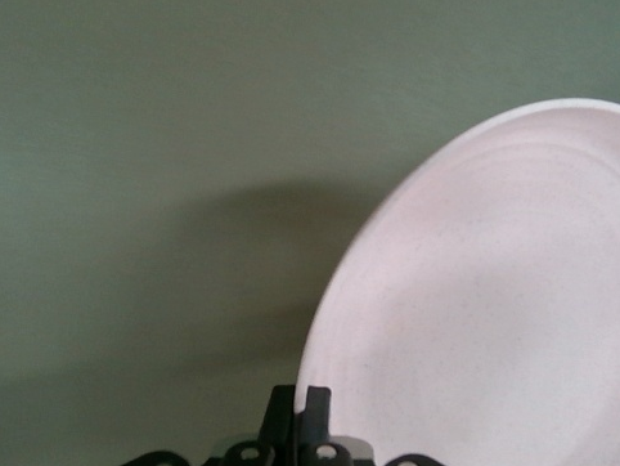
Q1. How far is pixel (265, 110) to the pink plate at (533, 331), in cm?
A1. 16.9 cm

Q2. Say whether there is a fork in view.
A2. No, there is no fork in view.

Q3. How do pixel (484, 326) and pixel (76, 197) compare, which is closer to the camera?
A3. pixel (484, 326)

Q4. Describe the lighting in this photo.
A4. The lighting is dim and soft, with a blurry shadow on the greenish surface.

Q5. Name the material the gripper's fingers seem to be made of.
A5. Black plastic

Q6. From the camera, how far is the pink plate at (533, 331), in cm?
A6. 17.9 cm

